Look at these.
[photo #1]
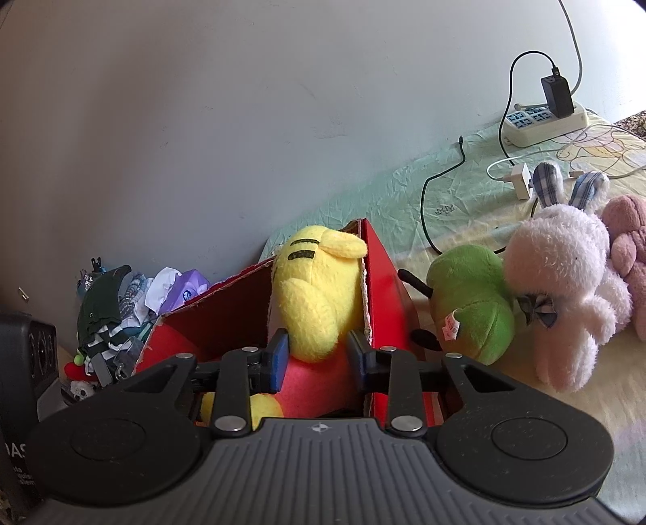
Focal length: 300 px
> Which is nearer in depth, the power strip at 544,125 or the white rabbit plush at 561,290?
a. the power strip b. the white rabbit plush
b. the white rabbit plush
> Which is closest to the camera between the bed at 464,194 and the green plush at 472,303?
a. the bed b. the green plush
b. the green plush
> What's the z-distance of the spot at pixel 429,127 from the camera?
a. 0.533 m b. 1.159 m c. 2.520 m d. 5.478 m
a. 0.533 m
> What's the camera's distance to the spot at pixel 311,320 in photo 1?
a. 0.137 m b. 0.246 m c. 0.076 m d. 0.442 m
a. 0.137 m
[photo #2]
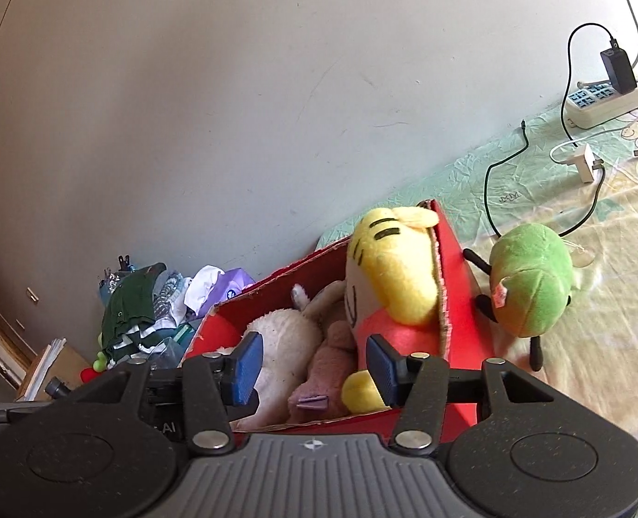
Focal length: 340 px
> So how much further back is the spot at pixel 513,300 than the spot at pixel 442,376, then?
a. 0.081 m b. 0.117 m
b. 0.117 m
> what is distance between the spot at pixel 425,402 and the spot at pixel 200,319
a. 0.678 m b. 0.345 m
a. 0.678 m
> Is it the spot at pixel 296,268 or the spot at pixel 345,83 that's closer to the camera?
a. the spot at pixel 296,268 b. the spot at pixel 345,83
a. the spot at pixel 296,268
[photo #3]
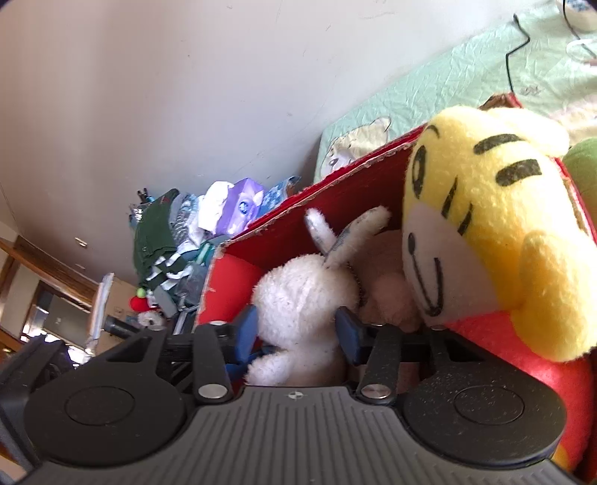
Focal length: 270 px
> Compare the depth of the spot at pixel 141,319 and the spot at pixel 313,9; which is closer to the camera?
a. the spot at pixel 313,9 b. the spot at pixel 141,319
a. the spot at pixel 313,9
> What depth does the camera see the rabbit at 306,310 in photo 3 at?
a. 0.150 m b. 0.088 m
a. 0.150 m
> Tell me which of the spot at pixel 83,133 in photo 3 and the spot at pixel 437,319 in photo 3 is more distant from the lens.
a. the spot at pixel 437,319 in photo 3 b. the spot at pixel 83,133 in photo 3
b. the spot at pixel 83,133 in photo 3
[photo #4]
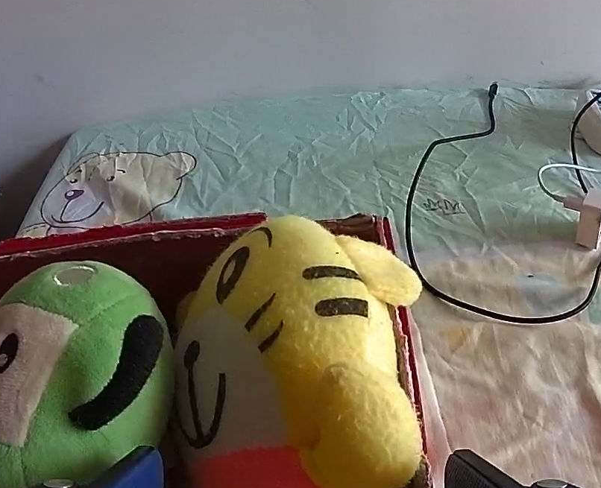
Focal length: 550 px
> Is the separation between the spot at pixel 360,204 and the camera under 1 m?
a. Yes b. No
a. Yes
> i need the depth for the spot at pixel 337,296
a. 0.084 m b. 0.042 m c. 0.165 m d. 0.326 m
c. 0.165 m
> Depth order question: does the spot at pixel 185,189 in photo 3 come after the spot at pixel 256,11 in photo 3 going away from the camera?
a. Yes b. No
a. Yes
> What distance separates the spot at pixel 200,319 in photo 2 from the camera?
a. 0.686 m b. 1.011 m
a. 0.686 m
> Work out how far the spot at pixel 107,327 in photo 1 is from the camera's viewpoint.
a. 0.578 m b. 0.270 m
a. 0.578 m
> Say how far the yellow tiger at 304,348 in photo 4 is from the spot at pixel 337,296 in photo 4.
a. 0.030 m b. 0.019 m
b. 0.019 m
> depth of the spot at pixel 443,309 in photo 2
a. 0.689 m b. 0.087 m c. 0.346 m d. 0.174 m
d. 0.174 m
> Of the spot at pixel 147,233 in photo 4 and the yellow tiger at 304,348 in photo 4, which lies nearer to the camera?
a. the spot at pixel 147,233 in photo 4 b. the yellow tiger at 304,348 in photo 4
b. the yellow tiger at 304,348 in photo 4
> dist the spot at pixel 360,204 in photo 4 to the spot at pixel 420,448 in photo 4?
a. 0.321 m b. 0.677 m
a. 0.321 m
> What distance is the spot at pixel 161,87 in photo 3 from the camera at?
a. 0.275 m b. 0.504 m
b. 0.504 m
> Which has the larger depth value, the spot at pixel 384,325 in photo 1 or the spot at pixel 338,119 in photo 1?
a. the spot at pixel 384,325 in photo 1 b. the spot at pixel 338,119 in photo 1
b. the spot at pixel 338,119 in photo 1
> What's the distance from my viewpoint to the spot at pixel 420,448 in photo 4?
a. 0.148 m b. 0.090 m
a. 0.148 m
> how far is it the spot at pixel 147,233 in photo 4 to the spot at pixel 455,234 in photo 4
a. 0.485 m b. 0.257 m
b. 0.257 m
